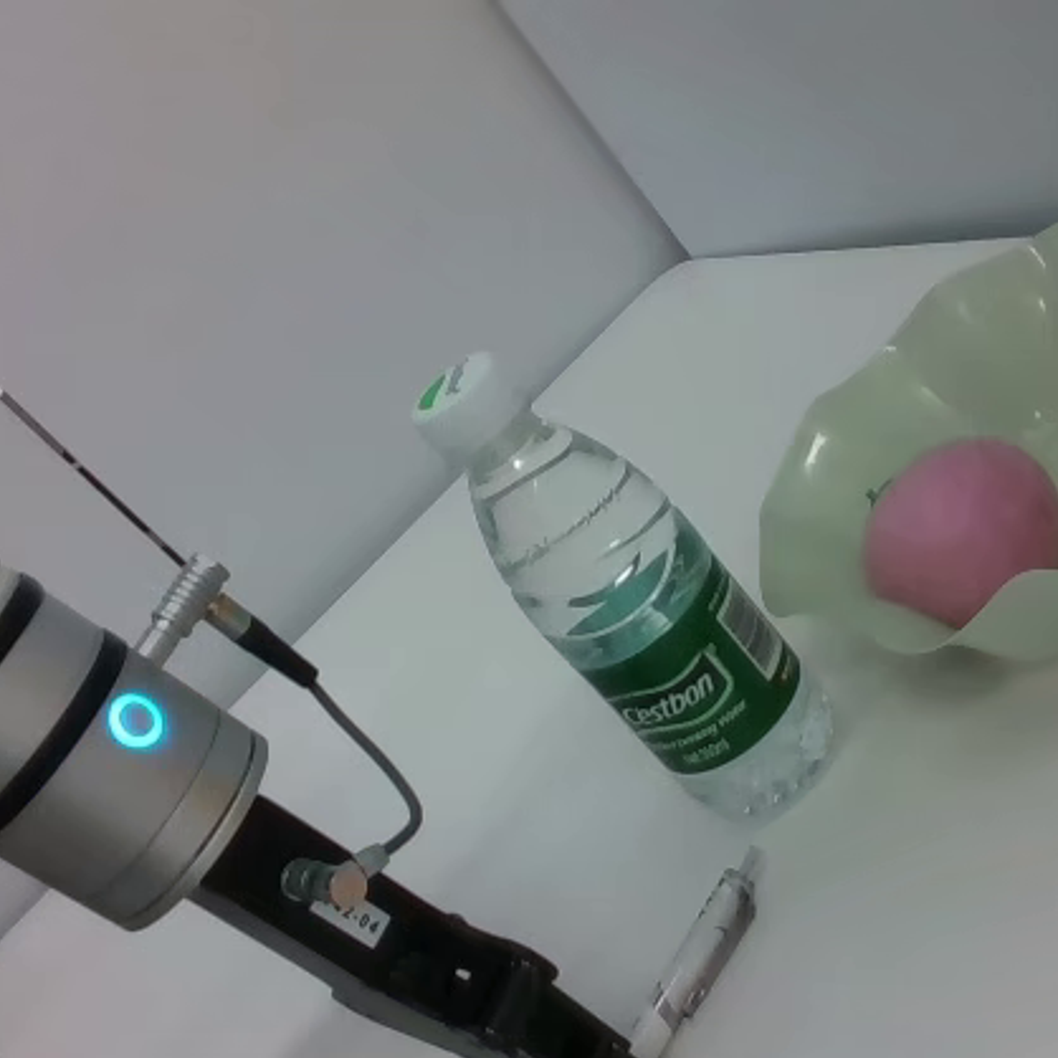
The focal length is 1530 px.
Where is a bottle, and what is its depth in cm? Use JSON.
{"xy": [608, 568], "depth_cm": 46.7}
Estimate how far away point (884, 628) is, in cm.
45.7
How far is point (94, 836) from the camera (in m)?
0.351
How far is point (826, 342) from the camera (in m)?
0.757
